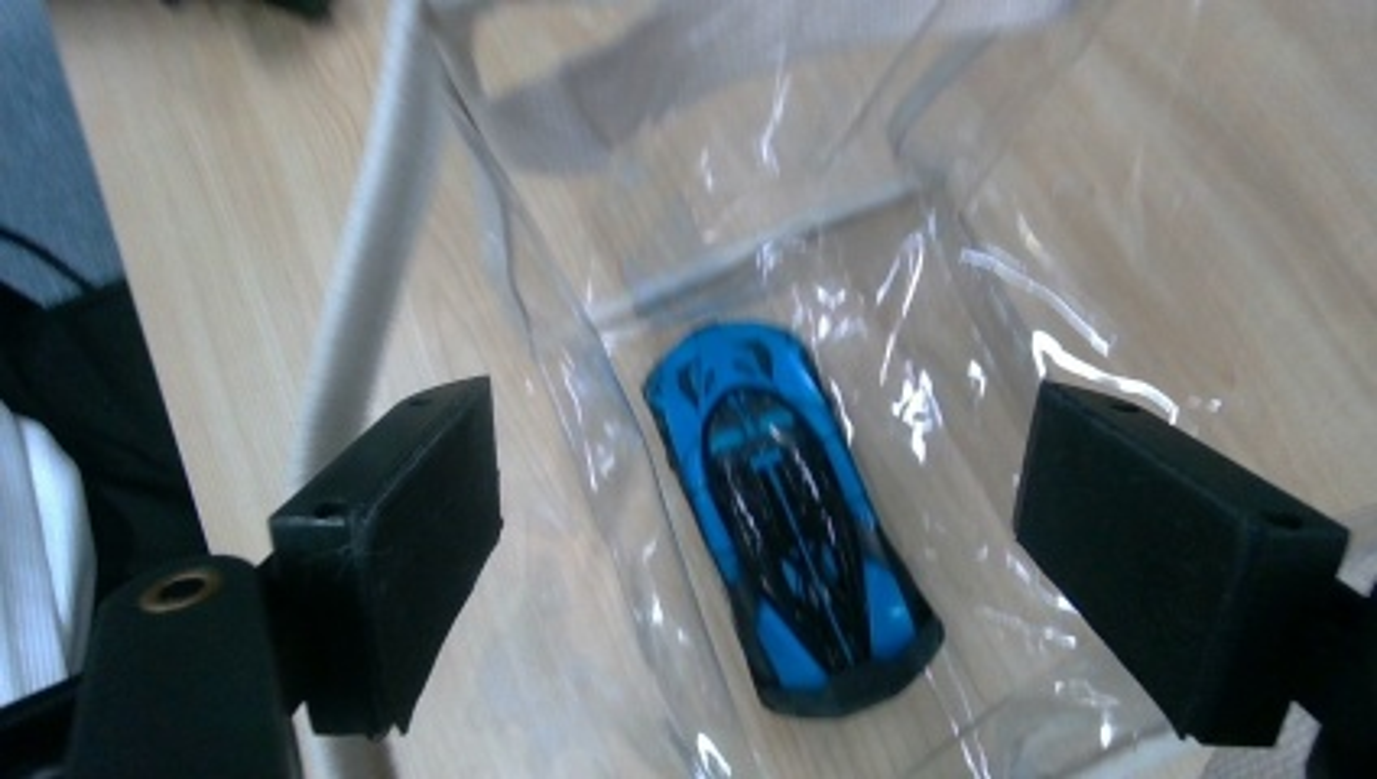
The longest side of the blue toy car is approximately 0.149m.
The blue toy car is at a depth of 0.255m.
Edge to edge, the blue toy car spans 0.061m.
